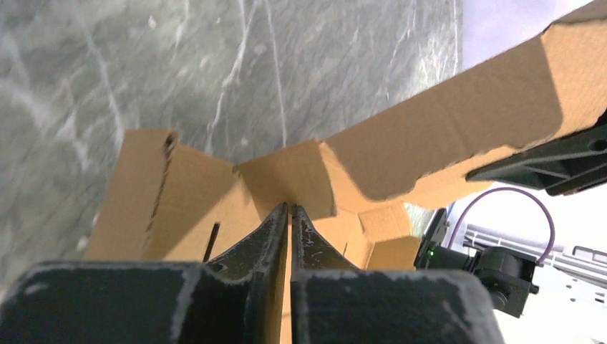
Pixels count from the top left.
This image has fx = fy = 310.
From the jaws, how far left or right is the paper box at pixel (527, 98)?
It comes to 7.5 centimetres to the right.
